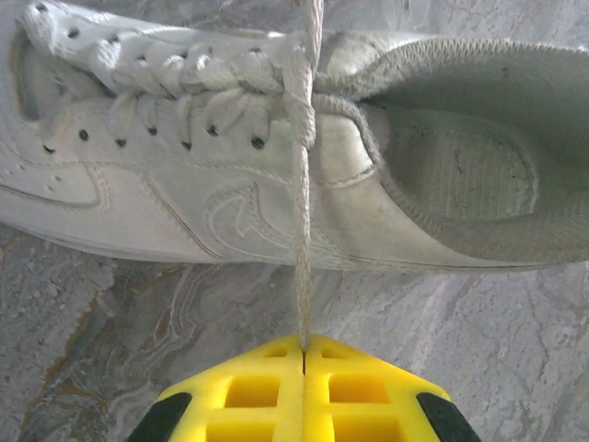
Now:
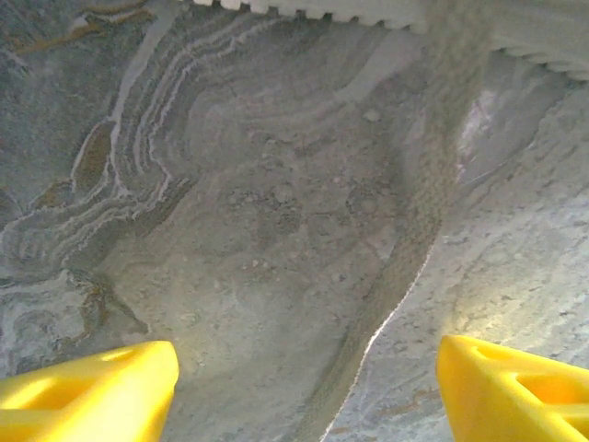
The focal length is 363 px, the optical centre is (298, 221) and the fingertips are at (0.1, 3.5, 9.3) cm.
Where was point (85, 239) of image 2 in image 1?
[158, 362]
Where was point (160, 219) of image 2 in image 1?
[191, 346]
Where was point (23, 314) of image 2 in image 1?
[127, 409]
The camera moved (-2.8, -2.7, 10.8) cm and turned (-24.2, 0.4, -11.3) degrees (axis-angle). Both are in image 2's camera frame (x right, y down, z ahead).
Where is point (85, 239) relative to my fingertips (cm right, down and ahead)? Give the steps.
Match in image 1: (158, 362)
Lens distortion: small
Corrected for the turn = (158, 362) rotated by (24.2, -0.4, 11.3) degrees = (154, 175)
Parallax in x = 154 - 85 = 69 px
Pixels from centre = 154 - 298 = -144 px
Depth = (focal length * move right - pixels from centre * move ahead) / parallax = (363 * (-2.8) - (-144) * 10.8) / 69 = (-1016.4 - (-1555.2)) / 69 = 538.8 / 69 = 7.8 cm
Right of the camera = (x - centre x) * depth / focal length = (85 - 298) * 7.8 / 363 = -4.6 cm
Down from the camera = (y - centre y) * depth / focal length = (239 - 221) * 7.8 / 363 = 0.4 cm
Offset = (right, down, depth) - fingertips = (-4.6, 0.4, 7.8) - (0.1, 3.5, 9.3) = (-4.7, -3.1, -1.5) cm
Between the fingers? no
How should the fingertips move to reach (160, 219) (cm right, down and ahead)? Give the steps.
Match in image 1: (191, 346)
Lens distortion: small
Corrected for the turn = (191, 346) rotated by (24.2, -0.4, 11.3) degrees = (186, 166)
Parallax in y = 166 - 219 = -53 px
Pixels from centre = 166 - 221 = -55 px
Depth = (focal length * move down - pixels from centre * move ahead) / parallax = (363 * (-2.7) - (-55) * 10.8) / (-53) = (-980.1 - (-594)) / (-53) = -386.1 / (-53) = 7.3 cm
Right of the camera = (x - centre x) * depth / focal length = (160 - 298) * 7.3 / 363 = -2.8 cm
Down from the camera = (y - centre y) * depth / focal length = (219 - 221) * 7.3 / 363 = 0.0 cm
Offset = (right, down, depth) - fingertips = (-2.8, 0.0, 7.3) - (0.1, 3.5, 9.3) = (-2.9, -3.5, -2.0) cm
Between the fingers? no
